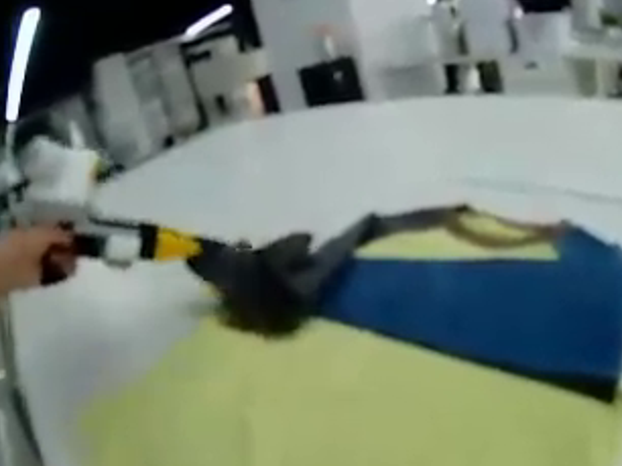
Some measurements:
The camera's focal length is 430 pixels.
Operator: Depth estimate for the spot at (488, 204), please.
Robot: 17.1 inches
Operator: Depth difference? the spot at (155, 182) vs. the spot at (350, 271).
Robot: 29.5 inches
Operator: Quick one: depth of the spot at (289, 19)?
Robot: 109.7 inches
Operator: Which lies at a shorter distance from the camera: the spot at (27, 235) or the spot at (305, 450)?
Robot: the spot at (305, 450)
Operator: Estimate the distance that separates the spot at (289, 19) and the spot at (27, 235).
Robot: 113.0 inches
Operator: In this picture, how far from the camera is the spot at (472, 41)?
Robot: 86.0 inches
